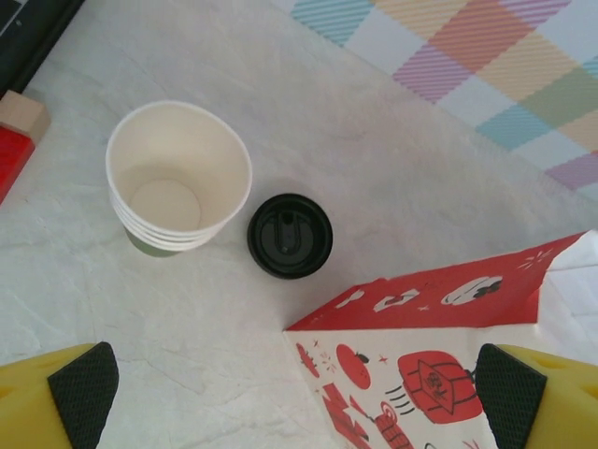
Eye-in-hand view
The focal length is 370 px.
**If your gaze crosses the photo side to side and lands on the black lid later than the tan block at (23, 116), which edge is it heading toward, left or right?**
Right.

**Suppose a calibration error shifted a marker from the tan block at (23, 116) to the black lid. In which direction is the shift, left or right?**
Right.

**Using the usual image convention with the origin at the top-left corner, which has a greater row index: the red block at (17, 147) or the black lid?**
The black lid.

